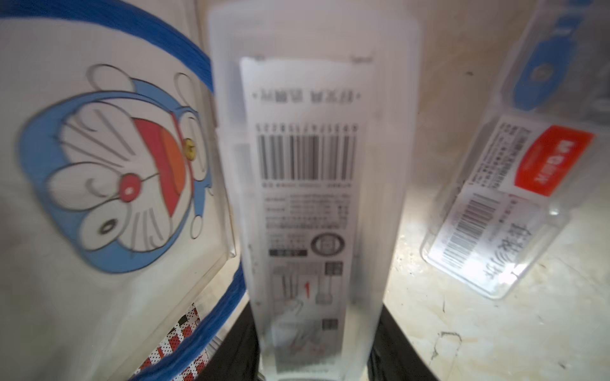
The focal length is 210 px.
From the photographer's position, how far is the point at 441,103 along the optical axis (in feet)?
0.345

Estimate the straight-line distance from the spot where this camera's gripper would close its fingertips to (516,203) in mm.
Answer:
102

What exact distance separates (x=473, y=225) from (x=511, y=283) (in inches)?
1.28

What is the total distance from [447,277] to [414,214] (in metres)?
0.040

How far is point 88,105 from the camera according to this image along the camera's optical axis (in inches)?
4.93

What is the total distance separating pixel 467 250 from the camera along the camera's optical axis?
0.369 feet

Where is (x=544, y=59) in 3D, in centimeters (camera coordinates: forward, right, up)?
(8.0, 9.0, 4.5)

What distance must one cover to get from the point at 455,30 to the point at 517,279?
0.373 feet

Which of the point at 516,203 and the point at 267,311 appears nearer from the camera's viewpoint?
the point at 267,311

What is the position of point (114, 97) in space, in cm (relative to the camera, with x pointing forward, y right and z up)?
(13.7, -12.2, 5.5)

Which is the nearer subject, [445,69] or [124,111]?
[445,69]

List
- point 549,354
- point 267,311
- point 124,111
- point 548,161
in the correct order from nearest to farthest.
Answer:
point 267,311 < point 548,161 < point 549,354 < point 124,111

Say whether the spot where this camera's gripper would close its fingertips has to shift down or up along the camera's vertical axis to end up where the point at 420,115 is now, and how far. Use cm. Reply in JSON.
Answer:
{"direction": "up", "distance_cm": 8.6}

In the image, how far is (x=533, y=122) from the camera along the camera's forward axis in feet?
0.278

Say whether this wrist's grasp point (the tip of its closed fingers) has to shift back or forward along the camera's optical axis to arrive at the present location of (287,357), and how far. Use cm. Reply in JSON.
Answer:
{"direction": "back", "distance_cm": 2.8}

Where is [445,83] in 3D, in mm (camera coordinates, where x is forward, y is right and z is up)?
(102, 68, 47)

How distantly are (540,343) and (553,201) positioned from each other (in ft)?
0.244

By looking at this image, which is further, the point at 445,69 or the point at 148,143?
the point at 148,143

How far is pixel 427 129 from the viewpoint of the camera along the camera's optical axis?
11.2cm

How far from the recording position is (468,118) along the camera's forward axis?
0.099 m

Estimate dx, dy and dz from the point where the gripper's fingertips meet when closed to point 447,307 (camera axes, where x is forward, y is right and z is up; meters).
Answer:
(0.038, 0.089, -0.019)

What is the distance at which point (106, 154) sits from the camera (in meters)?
0.137

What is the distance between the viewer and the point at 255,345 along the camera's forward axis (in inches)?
2.49

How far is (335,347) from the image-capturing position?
0.216ft

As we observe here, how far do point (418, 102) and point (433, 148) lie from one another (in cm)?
2.3

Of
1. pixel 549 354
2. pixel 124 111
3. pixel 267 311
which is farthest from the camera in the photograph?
pixel 124 111
